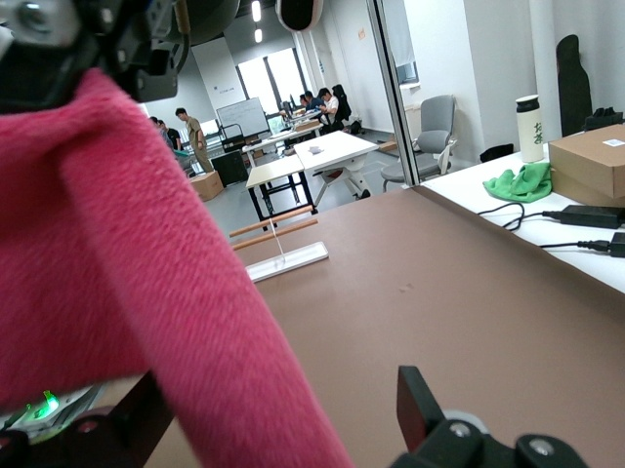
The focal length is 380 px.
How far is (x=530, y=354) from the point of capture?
0.52 m

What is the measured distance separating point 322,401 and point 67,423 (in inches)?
18.76

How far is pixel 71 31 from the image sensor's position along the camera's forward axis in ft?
0.42

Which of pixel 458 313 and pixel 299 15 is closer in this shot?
pixel 299 15

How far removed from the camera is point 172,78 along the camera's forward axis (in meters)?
0.21

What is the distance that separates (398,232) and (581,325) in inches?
20.82

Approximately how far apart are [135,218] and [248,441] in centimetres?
7.8

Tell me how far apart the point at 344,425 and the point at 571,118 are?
267.5 centimetres

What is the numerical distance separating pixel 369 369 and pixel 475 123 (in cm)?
241.4

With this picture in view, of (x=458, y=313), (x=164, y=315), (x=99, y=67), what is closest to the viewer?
(x=164, y=315)

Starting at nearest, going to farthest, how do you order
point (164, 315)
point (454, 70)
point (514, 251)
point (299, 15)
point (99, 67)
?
point (164, 315) → point (99, 67) → point (299, 15) → point (514, 251) → point (454, 70)

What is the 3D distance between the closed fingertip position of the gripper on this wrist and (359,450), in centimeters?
36.4

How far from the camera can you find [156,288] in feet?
0.39

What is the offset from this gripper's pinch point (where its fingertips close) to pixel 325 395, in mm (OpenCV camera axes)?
(27, 178, 395)

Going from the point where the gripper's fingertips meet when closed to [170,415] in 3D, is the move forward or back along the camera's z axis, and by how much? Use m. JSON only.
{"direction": "back", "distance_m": 0.022}

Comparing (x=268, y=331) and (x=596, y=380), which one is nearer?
(x=268, y=331)

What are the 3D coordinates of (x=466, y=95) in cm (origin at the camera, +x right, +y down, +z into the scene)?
(102.6, -95.5, 254.7)

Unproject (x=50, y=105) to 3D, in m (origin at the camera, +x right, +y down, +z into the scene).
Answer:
(-0.088, -0.043, 0.124)

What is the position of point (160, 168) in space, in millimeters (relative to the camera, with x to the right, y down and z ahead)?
(-53, -23, 130)

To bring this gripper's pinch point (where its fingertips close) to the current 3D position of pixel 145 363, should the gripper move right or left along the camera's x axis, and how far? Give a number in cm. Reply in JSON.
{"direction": "left", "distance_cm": 5.3}

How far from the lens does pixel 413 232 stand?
1.00 m

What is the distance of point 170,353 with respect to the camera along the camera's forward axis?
118mm

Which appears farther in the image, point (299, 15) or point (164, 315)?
point (299, 15)

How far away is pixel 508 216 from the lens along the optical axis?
92.7 centimetres

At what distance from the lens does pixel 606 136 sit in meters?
0.87

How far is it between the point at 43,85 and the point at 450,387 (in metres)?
0.53

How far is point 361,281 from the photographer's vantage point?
839 mm
